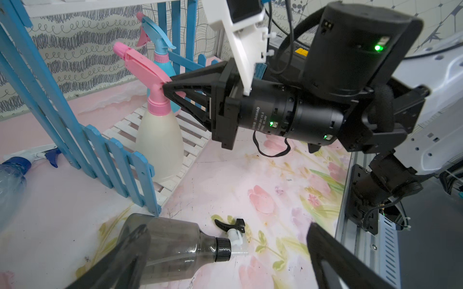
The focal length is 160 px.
If a printer prints this photo starting from its top edge, which of the light-blue bottle at (153, 34) or the blue trigger at (52, 154) gets printed first?
The light-blue bottle
To find the light-blue bottle at (153, 34) in the image after spotting the blue trigger at (52, 154), should I look left or right?
Right
To look directly at the blue trigger at (52, 154), should a person sharing the camera's viewpoint turn left or right?
Left
Is the light-blue bottle at (153, 34) in the direction the gripper goes when it moves right in the camera image?
No
